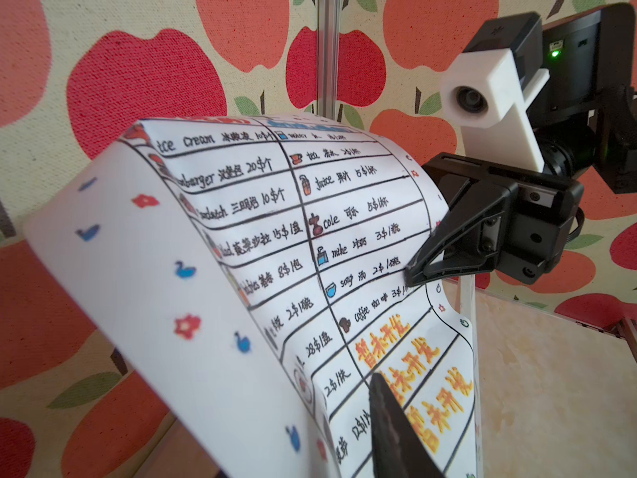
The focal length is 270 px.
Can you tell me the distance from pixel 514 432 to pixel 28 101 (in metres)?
0.681

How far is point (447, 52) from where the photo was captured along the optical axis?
464mm

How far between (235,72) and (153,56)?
118mm

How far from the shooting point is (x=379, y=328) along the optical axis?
142mm

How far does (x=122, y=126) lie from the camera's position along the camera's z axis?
0.278 m

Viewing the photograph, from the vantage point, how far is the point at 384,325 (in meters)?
0.144

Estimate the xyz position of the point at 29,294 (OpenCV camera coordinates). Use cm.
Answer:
(-25.2, 4.5, 24.6)

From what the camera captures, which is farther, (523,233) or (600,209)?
(600,209)

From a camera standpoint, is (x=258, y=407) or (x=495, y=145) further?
(x=495, y=145)

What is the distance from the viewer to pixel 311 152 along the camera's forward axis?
0.442 feet

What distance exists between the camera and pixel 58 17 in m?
0.218

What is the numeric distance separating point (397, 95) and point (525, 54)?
0.460 meters

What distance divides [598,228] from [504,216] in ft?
1.781

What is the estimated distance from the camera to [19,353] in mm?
250

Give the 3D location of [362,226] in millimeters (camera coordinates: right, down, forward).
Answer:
(24, -6, 141)

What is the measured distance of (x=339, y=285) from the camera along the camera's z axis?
0.442 feet

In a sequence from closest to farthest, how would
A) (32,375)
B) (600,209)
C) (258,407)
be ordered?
(258,407) → (32,375) → (600,209)

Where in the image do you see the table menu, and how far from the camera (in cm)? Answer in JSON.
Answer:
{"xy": [242, 248], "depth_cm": 10.5}
